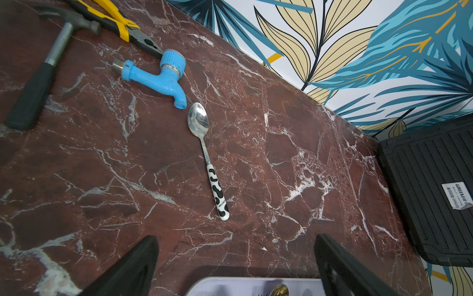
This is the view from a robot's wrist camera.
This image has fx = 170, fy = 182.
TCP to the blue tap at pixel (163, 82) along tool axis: 21.1cm
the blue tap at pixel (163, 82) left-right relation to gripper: left
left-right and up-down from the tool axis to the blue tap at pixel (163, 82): left by 11.3cm; up by 5.5cm
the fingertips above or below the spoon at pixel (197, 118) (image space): below
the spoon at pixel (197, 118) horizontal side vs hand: left
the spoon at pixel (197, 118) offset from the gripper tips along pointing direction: 20.1cm
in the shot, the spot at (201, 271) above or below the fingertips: below
